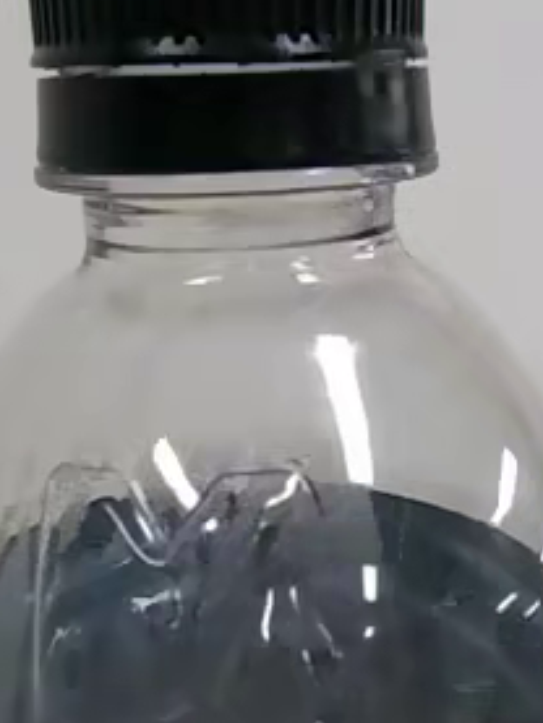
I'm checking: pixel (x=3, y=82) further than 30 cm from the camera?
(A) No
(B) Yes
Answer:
B
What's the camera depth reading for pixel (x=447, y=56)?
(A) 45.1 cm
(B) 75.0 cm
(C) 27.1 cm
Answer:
A
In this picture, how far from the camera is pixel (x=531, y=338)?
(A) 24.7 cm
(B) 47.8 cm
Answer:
B
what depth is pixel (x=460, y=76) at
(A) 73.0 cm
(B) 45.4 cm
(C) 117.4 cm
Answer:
B
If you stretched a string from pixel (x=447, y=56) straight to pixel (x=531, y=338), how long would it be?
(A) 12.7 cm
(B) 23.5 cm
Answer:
A
